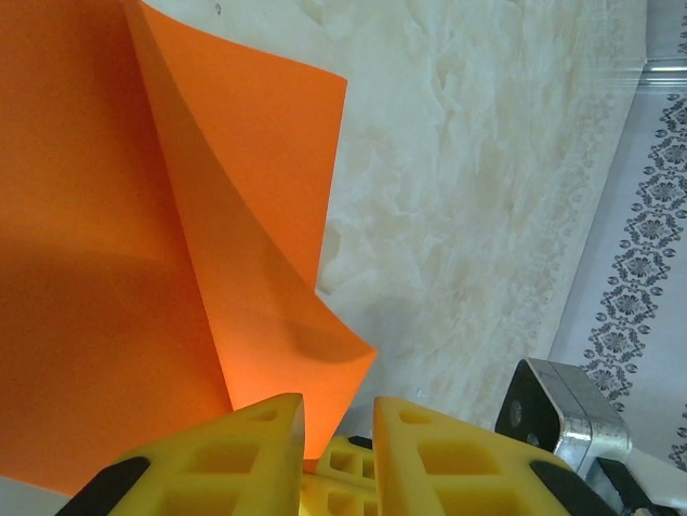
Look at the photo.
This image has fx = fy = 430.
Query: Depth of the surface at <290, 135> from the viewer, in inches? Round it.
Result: 5 in
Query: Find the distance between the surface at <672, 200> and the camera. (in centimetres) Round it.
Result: 64 cm
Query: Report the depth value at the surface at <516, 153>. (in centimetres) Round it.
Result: 30 cm
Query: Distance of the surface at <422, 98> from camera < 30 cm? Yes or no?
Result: yes
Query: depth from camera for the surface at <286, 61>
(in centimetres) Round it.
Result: 12 cm
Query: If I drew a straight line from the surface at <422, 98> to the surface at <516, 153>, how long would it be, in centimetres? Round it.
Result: 14 cm
